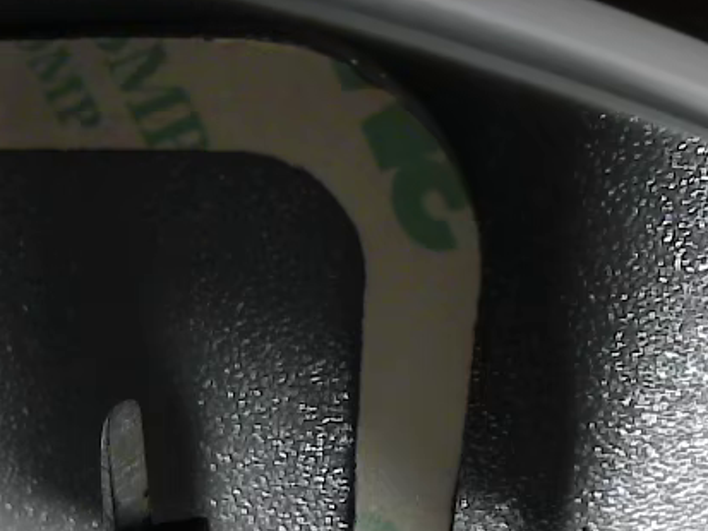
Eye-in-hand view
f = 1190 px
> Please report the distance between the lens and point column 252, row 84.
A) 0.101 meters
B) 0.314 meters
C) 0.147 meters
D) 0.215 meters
A
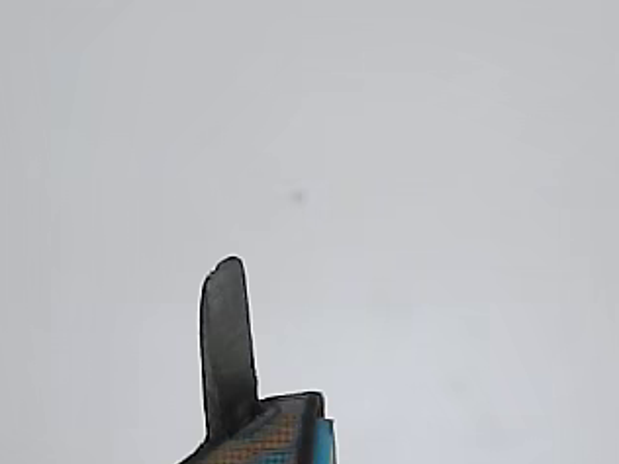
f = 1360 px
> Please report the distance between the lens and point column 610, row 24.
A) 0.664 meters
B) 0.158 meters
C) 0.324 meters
C
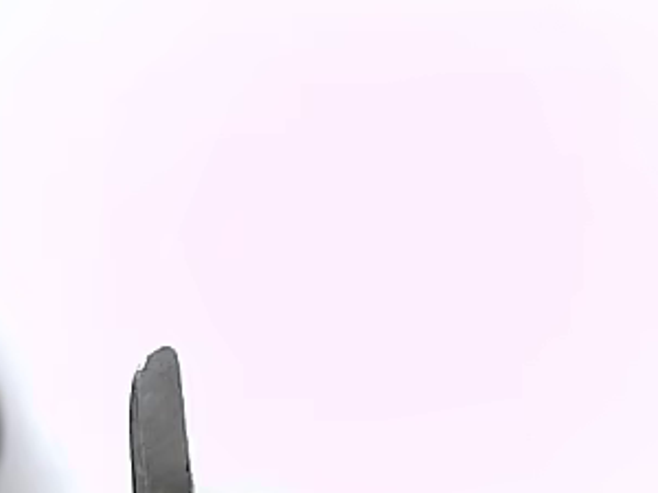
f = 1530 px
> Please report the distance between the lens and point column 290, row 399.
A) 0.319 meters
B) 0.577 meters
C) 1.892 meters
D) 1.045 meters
A
